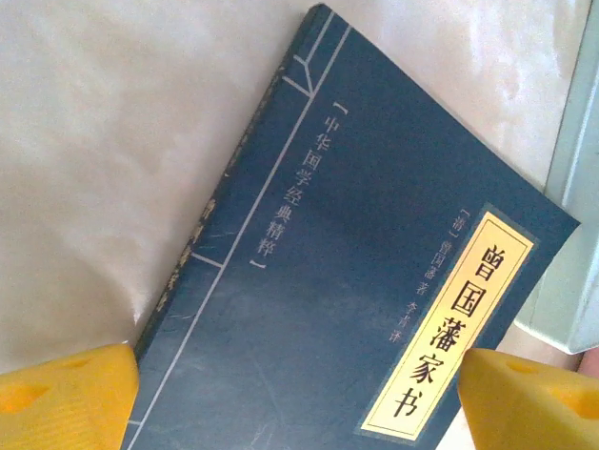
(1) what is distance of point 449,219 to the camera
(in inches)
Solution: About 4.9 in.
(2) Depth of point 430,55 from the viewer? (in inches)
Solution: About 4.6 in.
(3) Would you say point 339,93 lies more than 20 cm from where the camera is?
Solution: No.
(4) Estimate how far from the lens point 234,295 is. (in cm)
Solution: About 9.9 cm.
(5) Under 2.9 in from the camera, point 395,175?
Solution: No.
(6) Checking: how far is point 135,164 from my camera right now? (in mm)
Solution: About 91 mm.
